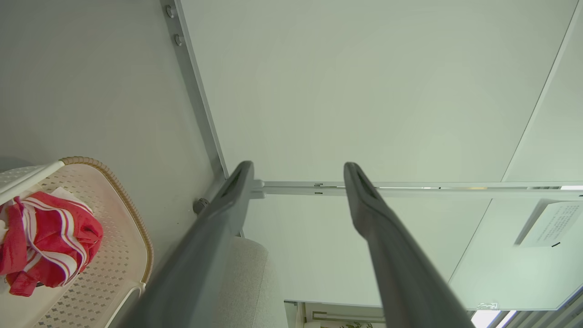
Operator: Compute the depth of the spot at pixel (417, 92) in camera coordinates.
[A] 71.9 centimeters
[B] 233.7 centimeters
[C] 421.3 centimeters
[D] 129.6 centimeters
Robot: A
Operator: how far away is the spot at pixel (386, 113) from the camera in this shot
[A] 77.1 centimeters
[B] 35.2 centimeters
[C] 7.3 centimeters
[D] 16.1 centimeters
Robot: A
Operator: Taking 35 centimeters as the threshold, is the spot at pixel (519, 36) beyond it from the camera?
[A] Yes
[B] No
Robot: A
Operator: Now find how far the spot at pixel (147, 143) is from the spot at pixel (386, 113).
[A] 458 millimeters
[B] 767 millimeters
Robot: B
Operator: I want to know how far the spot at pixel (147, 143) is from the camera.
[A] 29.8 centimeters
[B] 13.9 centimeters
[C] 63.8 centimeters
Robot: C
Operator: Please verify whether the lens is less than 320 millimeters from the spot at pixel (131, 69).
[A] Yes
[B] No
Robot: B
